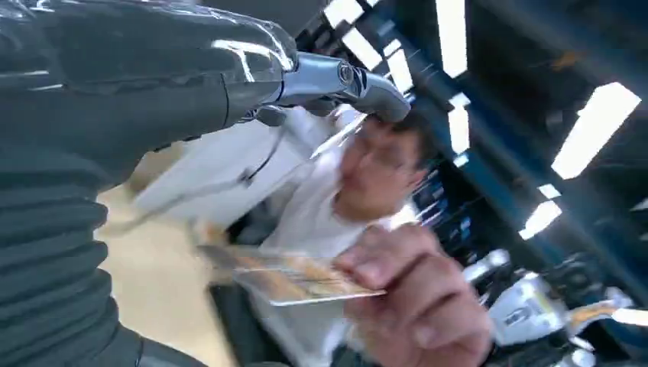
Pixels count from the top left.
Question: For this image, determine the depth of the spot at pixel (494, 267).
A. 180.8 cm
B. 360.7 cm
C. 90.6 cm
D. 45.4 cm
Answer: A

